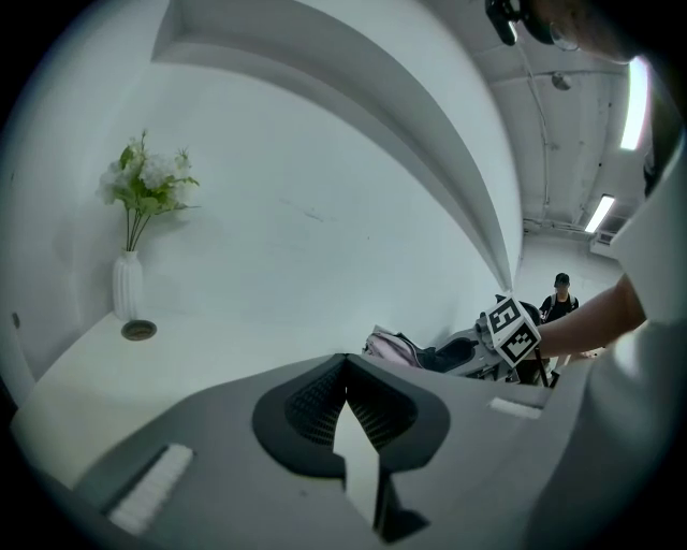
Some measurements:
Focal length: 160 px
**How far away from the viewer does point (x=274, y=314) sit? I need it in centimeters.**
37.1

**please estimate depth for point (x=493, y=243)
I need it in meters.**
1.036

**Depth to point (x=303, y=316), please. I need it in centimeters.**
41.3

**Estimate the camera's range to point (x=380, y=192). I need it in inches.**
17.4

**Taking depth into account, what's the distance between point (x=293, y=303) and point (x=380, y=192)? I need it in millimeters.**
394

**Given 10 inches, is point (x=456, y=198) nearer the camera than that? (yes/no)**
No

